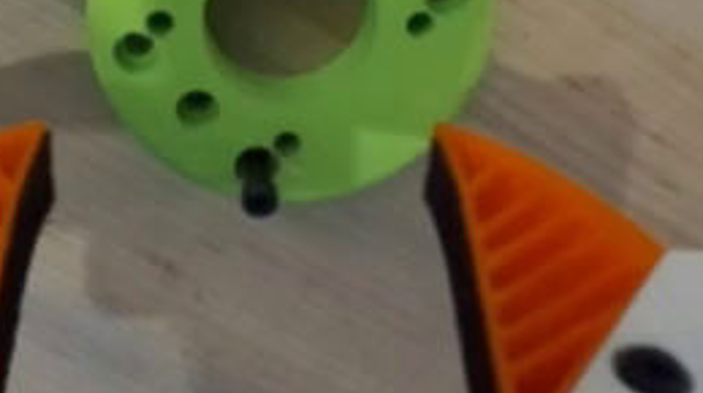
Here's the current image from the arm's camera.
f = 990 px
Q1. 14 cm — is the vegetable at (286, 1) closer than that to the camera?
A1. No.

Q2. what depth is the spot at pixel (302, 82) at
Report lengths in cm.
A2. 23.2 cm.

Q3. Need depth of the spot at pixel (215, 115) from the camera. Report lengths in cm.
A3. 22.4 cm.

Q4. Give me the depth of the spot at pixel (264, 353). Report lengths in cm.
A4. 28.0 cm.

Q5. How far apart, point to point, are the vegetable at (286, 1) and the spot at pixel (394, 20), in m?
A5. 0.027 m.

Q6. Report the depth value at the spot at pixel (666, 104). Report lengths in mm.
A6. 259 mm.

